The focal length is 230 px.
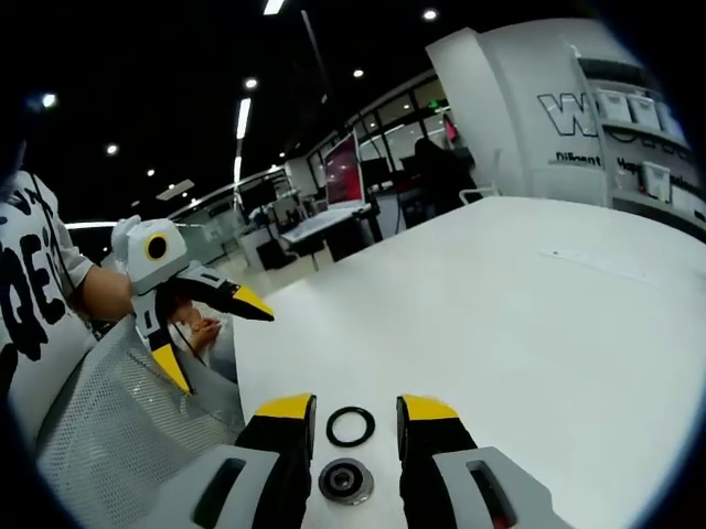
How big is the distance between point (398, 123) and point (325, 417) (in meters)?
4.160

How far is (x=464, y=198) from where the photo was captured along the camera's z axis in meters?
1.576

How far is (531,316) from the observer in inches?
9.29

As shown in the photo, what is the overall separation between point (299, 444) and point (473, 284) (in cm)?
35.5

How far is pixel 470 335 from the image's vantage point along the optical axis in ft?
0.827

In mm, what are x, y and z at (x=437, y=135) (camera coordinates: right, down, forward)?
(1160, -2071, 2710)

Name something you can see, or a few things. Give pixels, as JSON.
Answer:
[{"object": "ring", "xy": [351, 425]}]

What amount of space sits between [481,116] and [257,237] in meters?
3.430

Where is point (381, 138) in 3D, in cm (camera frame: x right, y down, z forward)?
(46.2, -259.2, 367.6)

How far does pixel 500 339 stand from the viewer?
22.7 centimetres

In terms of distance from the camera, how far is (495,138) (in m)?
1.595

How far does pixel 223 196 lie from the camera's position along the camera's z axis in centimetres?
418.1

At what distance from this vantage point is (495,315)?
0.866ft

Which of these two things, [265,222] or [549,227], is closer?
[549,227]

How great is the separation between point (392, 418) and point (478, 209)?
801mm

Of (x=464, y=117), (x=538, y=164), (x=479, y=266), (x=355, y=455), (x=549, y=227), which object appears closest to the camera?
(x=355, y=455)

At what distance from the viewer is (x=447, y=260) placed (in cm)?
45.2

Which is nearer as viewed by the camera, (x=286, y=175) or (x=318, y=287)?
(x=318, y=287)
